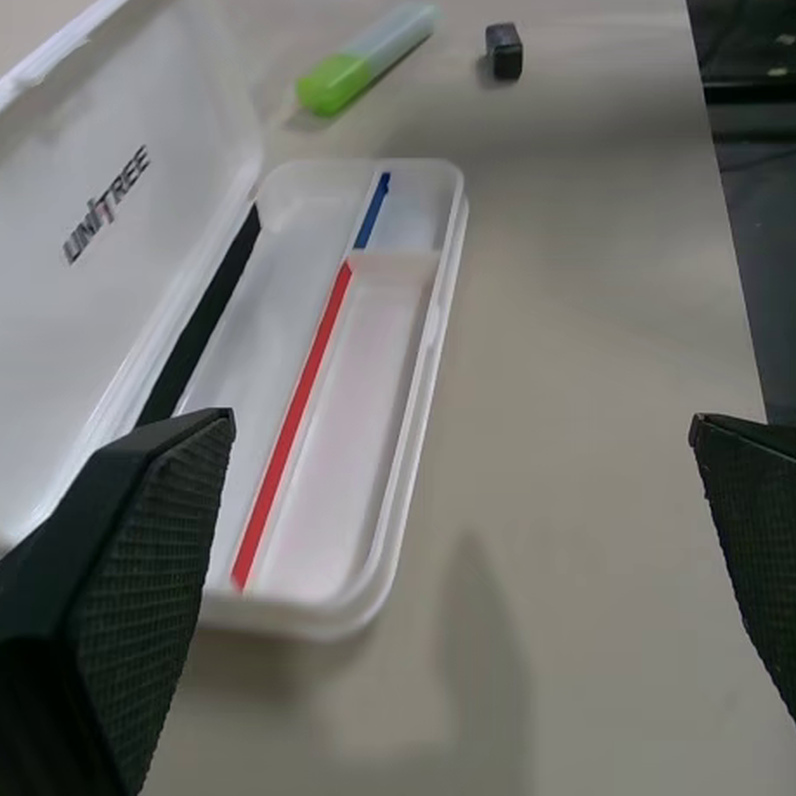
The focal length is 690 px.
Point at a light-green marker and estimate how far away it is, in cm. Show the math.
Position in the image: (365, 54)
Edge pixels: (352, 39), (381, 77)
Size in pixels = √((381 − 352)² + (77 − 39)²) = 48 px
True size ≈ 2.5 cm
Distance = focal length × true size ÷ size in pixels = 690 × 2.5 ÷ 48 = 35.9 cm
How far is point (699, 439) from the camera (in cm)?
10.3
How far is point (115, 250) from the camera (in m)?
0.20
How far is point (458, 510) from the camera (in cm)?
18.5
